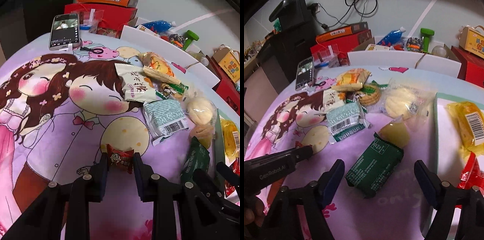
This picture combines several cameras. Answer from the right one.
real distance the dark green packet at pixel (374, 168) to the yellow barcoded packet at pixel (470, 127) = 14 centimeters
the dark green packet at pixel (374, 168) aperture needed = 4 centimeters
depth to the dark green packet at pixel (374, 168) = 13 centimeters
